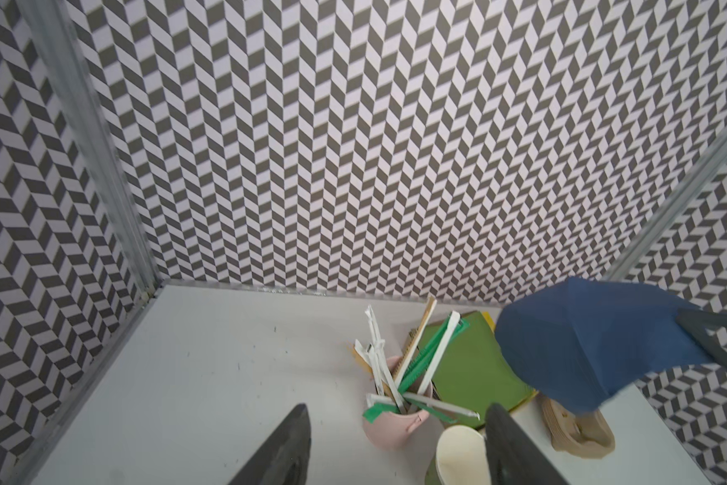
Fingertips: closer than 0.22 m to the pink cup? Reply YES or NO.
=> NO
